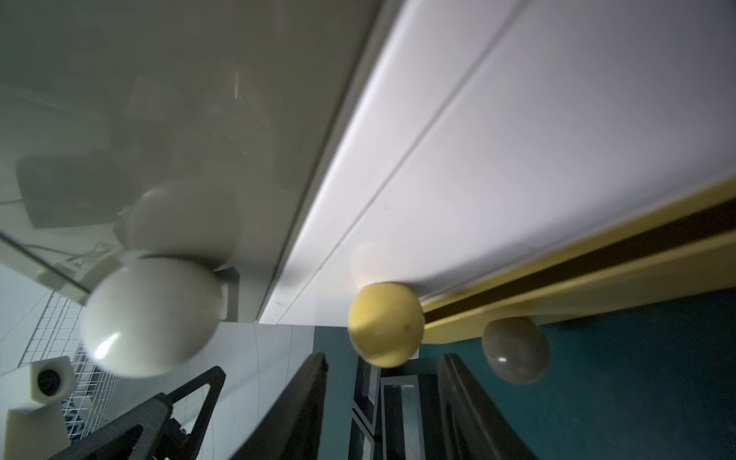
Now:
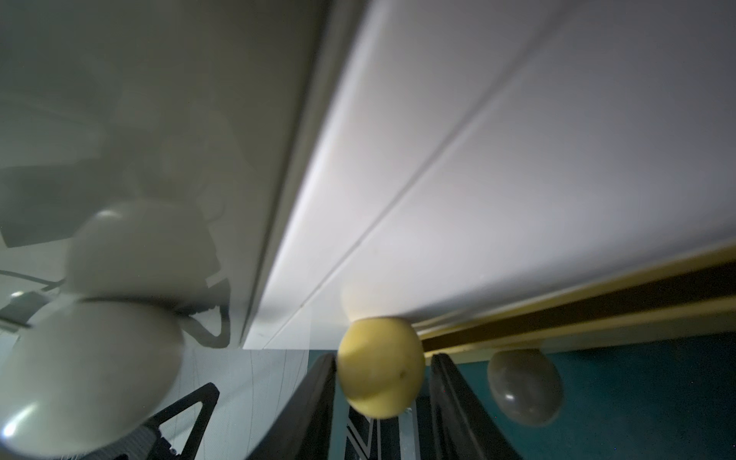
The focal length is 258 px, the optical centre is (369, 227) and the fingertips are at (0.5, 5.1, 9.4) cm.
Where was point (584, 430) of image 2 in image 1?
[571, 391]
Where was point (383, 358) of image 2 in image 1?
[389, 314]
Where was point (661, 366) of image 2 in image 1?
[641, 329]
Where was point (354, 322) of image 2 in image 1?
[363, 288]
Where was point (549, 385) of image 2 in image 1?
[537, 347]
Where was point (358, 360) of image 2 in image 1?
[367, 314]
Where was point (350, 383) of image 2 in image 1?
[359, 338]
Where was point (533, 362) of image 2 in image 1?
[523, 327]
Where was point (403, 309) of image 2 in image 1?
[406, 274]
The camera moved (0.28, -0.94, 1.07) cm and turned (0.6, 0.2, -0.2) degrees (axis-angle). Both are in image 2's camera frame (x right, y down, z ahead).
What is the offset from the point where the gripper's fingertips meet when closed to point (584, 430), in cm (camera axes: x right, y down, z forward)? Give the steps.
Match in image 1: (571, 391)
Lens distortion: small
Corrected for the turn = (571, 391) rotated by (-0.6, -0.2, 0.2) degrees = (570, 395)
Parallax in y = 395 - 430 = -35 px
Pixels from centre = 395 - 227 = 168 px
Depth = (focal length * move down - pixels from centre * move ahead) / parallax = (258 * (-0.94) - 168 * 1.07) / (-35) = (-242.52 - 179.76) / (-35) = -422.28 / (-35) = 12.1 cm
Right of the camera: about 10.1 cm
Down from the camera: about 8.9 cm
From the fingertips = (right, down, depth) - fingertips = (10.1, 8.9, 12.1) - (0.5, 5.1, 9.4) = (9.6, 3.8, 2.7) cm
Would closing now pinch that exact spot? no
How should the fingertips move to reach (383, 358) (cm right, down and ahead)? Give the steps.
Match in image 1: (389, 314)
Lens distortion: small
Corrected for the turn = (389, 314) rotated by (-0.6, -0.2, 0.2) degrees = (388, 317)
Parallax in y = 317 - 358 = -41 px
Pixels from centre = 317 - 227 = 90 px
Depth = (focal length * move down - pixels from centre * move ahead) / parallax = (258 * (-0.94) - 90 * 1.07) / (-41) = (-242.52 - 96.3) / (-41) = -338.82 / (-41) = 8.3 cm
Right of the camera: about 0.4 cm
Down from the camera: about 3.9 cm
From the fingertips = (right, down, depth) - fingertips = (0.4, 3.9, 8.3) - (0.5, 5.1, 9.4) = (-0.1, -1.2, -1.1) cm
Would closing now pinch that exact spot? maybe
